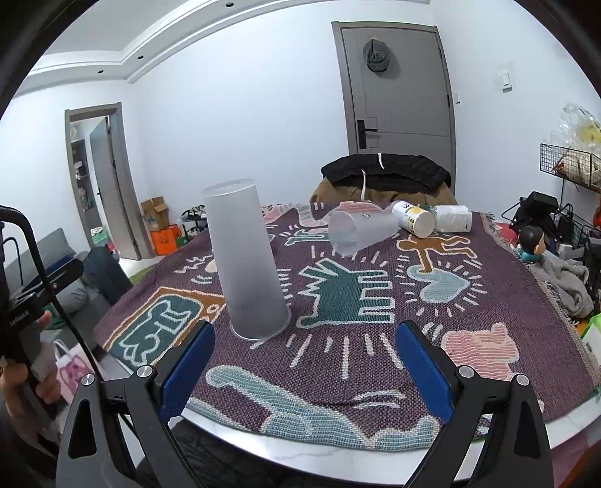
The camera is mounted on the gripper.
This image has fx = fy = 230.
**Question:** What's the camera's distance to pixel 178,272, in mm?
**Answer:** Approx. 444 mm.

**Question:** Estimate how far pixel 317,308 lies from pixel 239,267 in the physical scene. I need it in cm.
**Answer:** Approx. 12.9 cm.

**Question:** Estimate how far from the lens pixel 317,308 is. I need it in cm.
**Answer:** Approx. 31.3 cm.

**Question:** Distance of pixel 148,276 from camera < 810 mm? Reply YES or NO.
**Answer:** YES.

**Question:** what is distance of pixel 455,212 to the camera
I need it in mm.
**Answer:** Approx. 443 mm.

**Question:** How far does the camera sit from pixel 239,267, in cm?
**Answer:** Approx. 24.0 cm.

